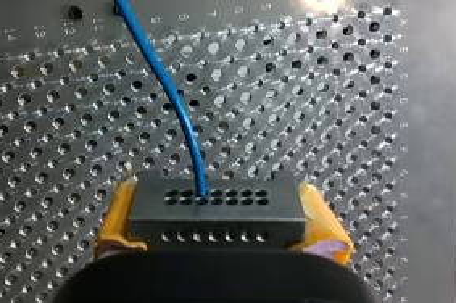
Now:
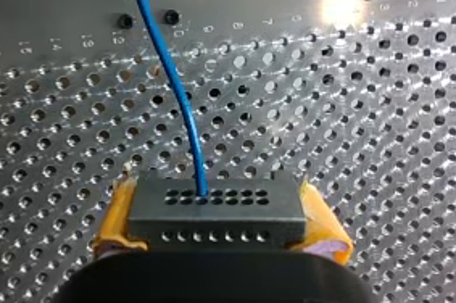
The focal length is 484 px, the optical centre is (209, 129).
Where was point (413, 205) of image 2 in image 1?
[352, 184]
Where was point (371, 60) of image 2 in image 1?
[309, 49]
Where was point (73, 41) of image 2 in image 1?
[26, 31]
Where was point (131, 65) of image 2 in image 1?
[82, 54]
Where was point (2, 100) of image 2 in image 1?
out of view
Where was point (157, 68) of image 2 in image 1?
[108, 57]
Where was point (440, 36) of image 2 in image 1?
[374, 26]
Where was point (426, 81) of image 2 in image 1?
[361, 69]
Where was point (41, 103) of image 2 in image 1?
out of view
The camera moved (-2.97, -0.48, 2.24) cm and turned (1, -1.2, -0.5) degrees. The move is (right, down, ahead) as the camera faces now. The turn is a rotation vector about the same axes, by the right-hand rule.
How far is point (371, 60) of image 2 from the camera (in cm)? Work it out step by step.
Match in image 1: (309, 49)
Lens distortion: small
Without the rotation = (309, 49) rotated by (-1, 1.2, 0.5) degrees = (320, 58)
Shift in x = 320 − 371 = -51 px
Pixels from centre = 320 − 209 = 111 px
Depth = (focal length × move right − pixels from centre × move ahead) / shift = (484 × (-2.97) − 111 × 2.24) / (-51) = (-1437.48 − 248.64) / (-51) = -1686.12 / (-51) = 33.1 cm
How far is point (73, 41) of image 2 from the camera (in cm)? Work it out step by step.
Match in image 1: (26, 31)
Lens distortion: small
Without the rotation = (26, 31) rotated by (-1, 1.2, 0.5) degrees = (39, 39)
Shift in x = 39 − 73 = -34 px
Pixels from centre = 39 − 209 = -170 px
Depth = (focal length × move right − pixels from centre × move ahead) / shift = (484 × (-2.97) − (-170) × 2.24) / (-34) = (-1437.48 − (-380.8)) / (-34) = -1056.68 / (-34) = 31.1 cm
